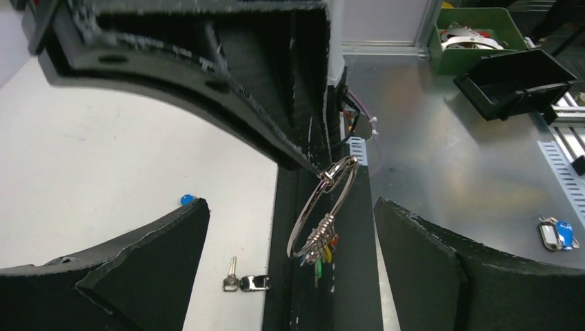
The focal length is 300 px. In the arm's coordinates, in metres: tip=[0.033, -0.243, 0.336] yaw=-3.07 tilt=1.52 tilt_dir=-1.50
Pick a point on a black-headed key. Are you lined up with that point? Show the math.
Black-headed key: pixel (249, 281)
Spot straight below the gripper: (299, 323)
Error right in the image ≈ -0.072 m
Error up in the image ≈ 0.054 m
Image right, in the arm's axes = (cos(yaw), sin(yaw)) = (cos(-3.07), sin(-3.07)) = (-0.997, -0.072)
Image up, in the arm's axes = (-sin(yaw), cos(yaw)) = (0.072, -0.997)
Move = error right × image right + error up × image up = -0.072 × (-0.997, -0.072) + 0.054 × (0.072, -0.997) = (0.076, -0.049) m
Target = tip + move = (0.033, -0.243) + (0.076, -0.049) = (0.109, -0.292) m
Length of the move = √(0.076² + (-0.049)²) = 0.090 m
Lined up (within 0.02 m)? 0.090 ≥ 0.02, so no
